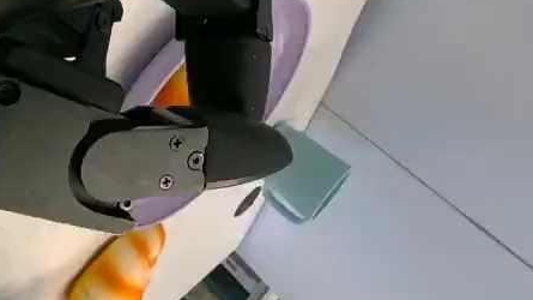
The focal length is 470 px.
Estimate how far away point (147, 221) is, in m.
0.35
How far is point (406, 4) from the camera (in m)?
0.50
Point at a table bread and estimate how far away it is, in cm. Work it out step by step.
Pixel: (117, 283)
Edges: (95, 255), (143, 297)
Apparent span = √((143 − 95)² + (297 − 255)²) = 64 px
Real span ≈ 5.1 cm
Distance = focal length × real span / apparent span = 470 × 5.1 / 64 = 37.5 cm
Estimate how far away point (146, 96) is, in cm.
24.5
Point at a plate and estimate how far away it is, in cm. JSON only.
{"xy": [291, 34], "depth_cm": 36.1}
